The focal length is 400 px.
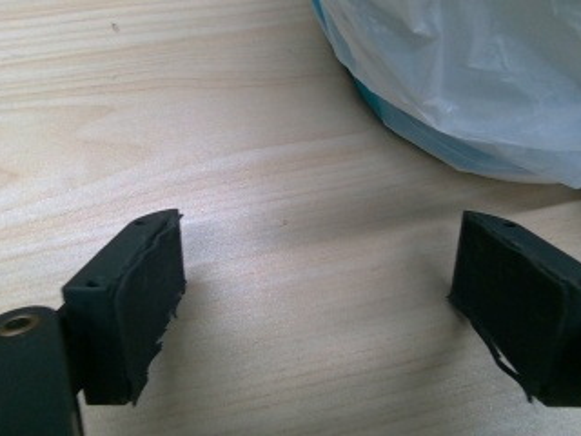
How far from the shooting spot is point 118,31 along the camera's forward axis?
0.505ft

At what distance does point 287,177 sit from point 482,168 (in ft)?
0.19

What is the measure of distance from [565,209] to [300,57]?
4.08 inches

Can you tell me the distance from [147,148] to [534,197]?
123 millimetres

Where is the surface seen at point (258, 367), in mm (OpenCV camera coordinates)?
(-8, 37, 97)

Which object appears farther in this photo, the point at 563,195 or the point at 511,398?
the point at 563,195

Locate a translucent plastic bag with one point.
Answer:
[521,82]

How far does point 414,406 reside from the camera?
0.09 m

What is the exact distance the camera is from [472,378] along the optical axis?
0.10 m

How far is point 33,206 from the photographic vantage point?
0.379ft

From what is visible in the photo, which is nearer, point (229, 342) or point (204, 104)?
point (229, 342)

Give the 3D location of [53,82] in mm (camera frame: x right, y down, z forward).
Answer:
(-85, -48, 139)

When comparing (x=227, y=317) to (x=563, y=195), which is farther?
(x=563, y=195)

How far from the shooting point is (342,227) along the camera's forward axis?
11.6 centimetres

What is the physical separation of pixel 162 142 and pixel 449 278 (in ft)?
0.32

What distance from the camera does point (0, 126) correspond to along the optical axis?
5.10 inches

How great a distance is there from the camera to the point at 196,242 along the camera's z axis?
112 millimetres

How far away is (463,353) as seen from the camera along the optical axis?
0.10 meters
